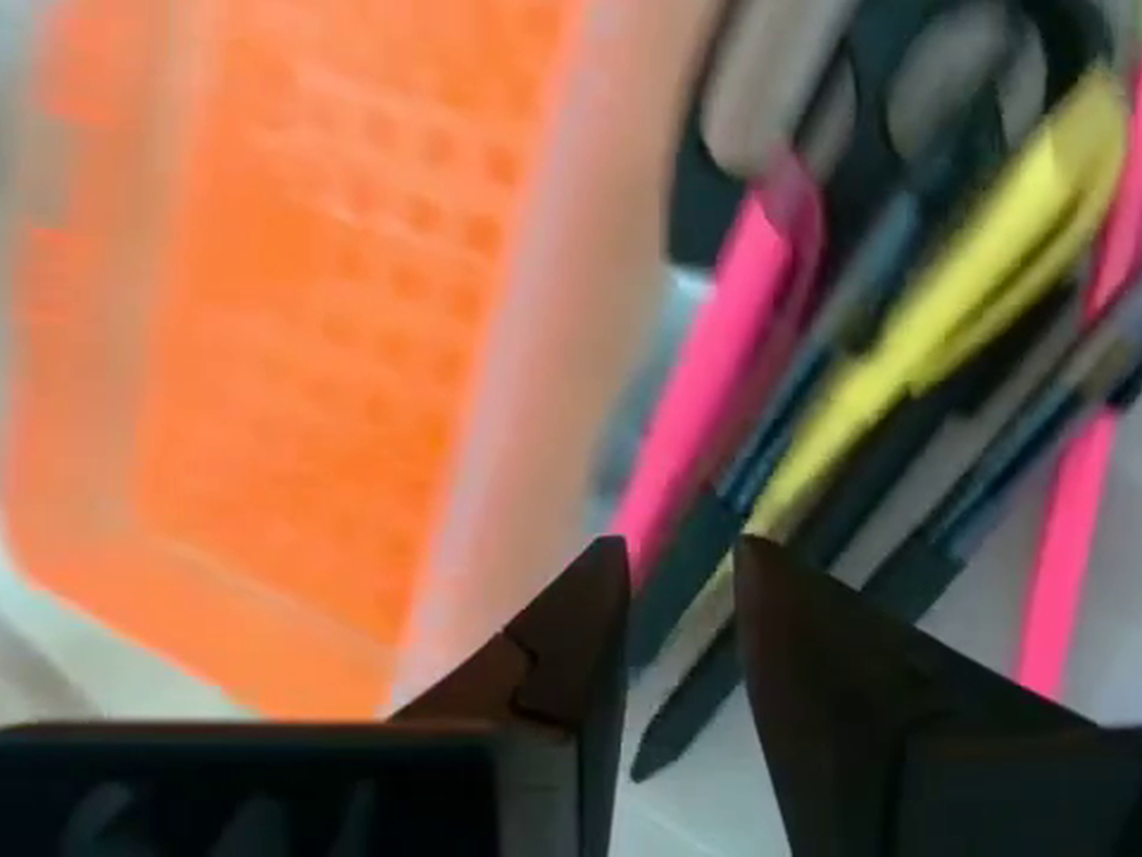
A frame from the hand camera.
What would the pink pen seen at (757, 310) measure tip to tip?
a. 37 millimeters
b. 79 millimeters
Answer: b
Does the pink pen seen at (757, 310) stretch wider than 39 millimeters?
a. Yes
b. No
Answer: b
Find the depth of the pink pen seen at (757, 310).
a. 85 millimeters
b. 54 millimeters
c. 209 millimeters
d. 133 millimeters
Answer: d
